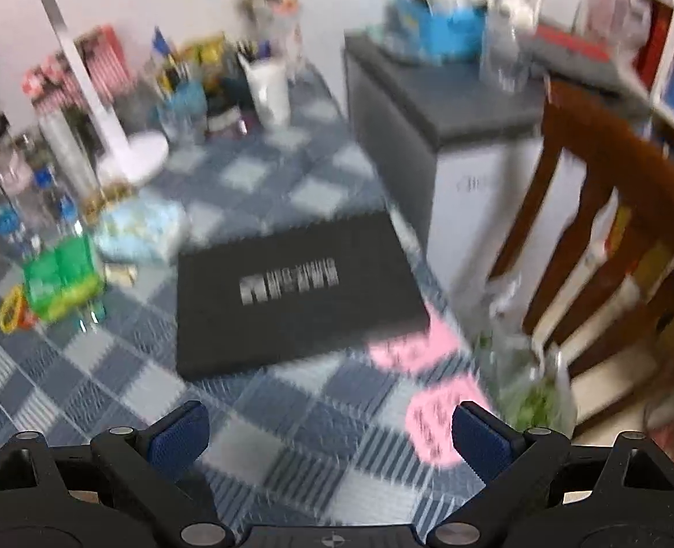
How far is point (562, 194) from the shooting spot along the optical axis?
2.834 feet

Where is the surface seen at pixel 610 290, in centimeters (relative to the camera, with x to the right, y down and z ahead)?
(43.1, 1.8, 58.4)

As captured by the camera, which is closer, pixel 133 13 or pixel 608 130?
pixel 608 130

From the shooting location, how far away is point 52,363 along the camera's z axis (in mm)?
564

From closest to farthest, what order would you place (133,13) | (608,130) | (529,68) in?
(608,130) < (529,68) < (133,13)

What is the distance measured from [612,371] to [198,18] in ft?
5.333

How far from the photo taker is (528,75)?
760mm

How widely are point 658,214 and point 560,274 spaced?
0.233 meters

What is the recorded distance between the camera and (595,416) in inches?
22.90

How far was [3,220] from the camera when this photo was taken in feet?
2.303

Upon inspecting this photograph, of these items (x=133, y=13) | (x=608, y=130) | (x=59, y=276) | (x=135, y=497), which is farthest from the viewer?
(x=133, y=13)

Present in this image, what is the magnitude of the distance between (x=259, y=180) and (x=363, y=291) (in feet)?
1.105

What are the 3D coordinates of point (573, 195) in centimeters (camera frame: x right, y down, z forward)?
(53.6, -18.5, 87.0)

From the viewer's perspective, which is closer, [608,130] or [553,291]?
[608,130]

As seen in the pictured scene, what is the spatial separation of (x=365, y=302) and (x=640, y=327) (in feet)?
1.389

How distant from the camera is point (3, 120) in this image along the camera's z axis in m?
0.736

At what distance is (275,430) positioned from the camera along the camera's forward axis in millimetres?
487

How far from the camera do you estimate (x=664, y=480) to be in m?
0.061

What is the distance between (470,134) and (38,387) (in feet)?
2.780

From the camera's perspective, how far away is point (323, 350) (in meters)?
0.528

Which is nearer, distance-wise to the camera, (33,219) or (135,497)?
(135,497)

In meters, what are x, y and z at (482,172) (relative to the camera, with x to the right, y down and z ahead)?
(0.289, -0.205, 0.814)

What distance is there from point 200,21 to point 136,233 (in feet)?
2.129
